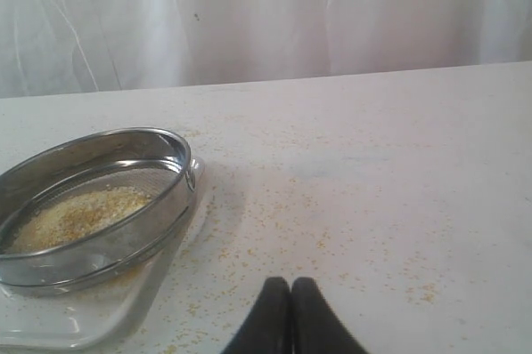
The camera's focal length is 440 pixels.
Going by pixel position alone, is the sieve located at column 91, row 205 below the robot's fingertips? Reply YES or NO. NO
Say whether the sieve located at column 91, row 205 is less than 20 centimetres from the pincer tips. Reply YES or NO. NO
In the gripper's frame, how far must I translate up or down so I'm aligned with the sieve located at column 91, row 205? 8.5 centimetres down
